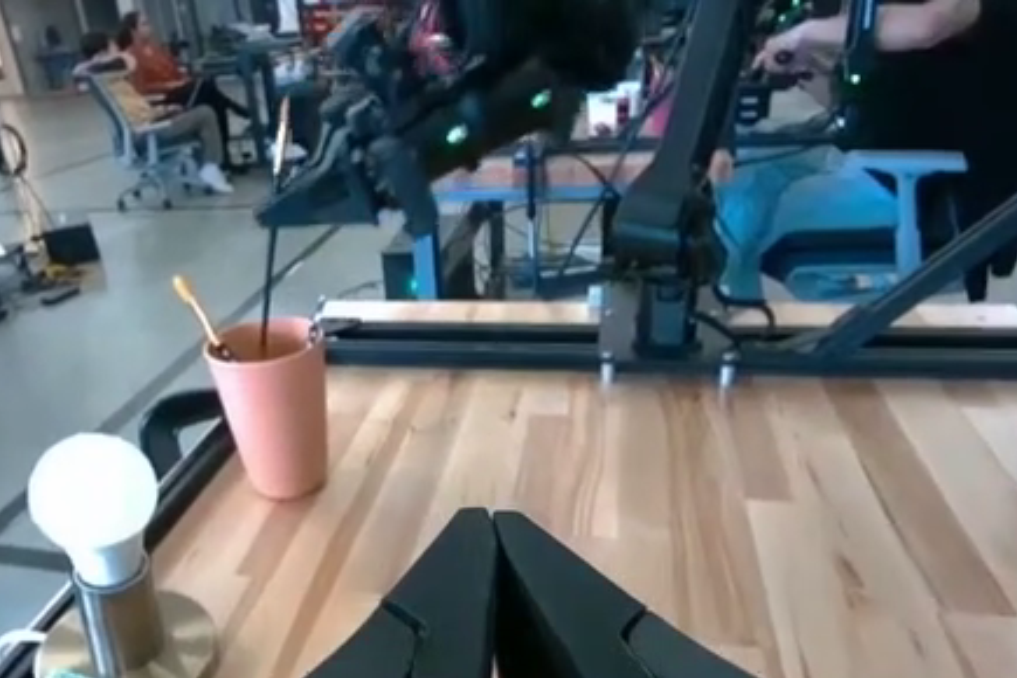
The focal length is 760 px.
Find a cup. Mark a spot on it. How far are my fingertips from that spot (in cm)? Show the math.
Where the fingertips would meet: pixel (495, 559), depth: about 11.0 cm
Cup: pixel (267, 403), depth: about 53.0 cm
Forward = object depth - fingertip depth = 53.0 - 11.0 = 42.0 cm
Right of the fingertips: about -12.0 cm
Down from the fingertips: about -3.5 cm
Distance = sqrt(forward^2 + right^2 + down^2) = sqrt(42.0^2 + (-12.0)^2 + (-3.5)^2) = 43.8 cm
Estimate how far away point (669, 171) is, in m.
0.65
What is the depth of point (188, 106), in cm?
508.6
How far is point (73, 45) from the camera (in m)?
5.02
